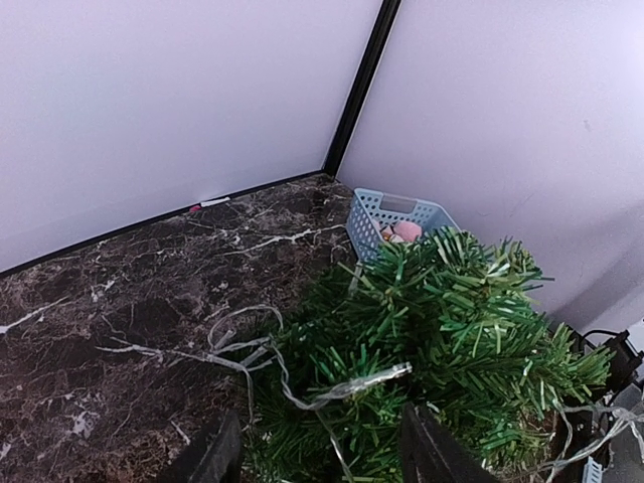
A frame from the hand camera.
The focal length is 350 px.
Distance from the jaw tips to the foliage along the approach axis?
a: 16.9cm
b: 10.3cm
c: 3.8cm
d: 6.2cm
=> c
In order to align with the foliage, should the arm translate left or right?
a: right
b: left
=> a
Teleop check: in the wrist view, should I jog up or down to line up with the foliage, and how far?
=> up: 1.8cm
